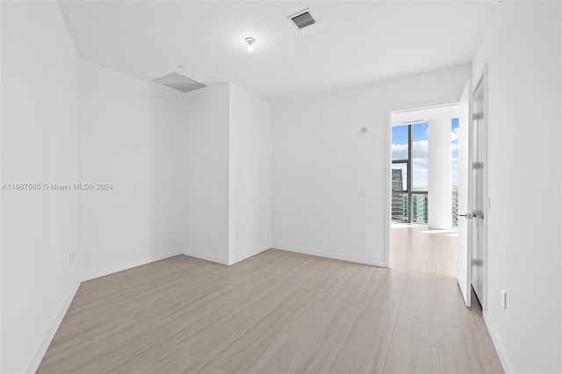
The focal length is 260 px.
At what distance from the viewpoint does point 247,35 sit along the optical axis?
2.55m

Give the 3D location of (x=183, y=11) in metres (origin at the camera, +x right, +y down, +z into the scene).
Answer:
(-0.83, -1.48, 2.19)

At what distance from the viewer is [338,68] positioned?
10.8ft

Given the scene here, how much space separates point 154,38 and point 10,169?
1.82 meters

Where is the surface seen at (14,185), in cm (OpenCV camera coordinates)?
(-153, -1, 148)

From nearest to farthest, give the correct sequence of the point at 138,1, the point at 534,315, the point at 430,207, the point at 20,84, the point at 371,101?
the point at 534,315, the point at 20,84, the point at 138,1, the point at 371,101, the point at 430,207

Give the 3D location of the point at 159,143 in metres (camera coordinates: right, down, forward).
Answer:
(-1.89, -0.68, 4.02)

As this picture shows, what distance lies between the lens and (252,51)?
9.23ft

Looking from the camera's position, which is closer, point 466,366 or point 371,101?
point 466,366

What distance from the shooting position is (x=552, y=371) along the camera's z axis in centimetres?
112

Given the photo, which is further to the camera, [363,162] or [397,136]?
[397,136]

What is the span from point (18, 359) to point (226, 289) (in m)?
1.72

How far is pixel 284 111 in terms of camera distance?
15.3ft

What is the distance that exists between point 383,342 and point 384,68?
3021 mm

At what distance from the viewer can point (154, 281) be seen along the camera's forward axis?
10.4ft

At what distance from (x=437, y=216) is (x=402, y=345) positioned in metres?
5.81

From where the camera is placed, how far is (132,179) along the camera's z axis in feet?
12.1

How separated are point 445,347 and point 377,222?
199 centimetres

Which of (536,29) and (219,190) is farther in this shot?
(219,190)

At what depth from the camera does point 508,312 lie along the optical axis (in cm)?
168

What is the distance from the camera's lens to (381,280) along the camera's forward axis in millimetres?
3201

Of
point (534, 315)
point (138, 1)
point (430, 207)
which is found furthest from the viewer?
point (430, 207)

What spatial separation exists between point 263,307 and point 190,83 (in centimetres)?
324
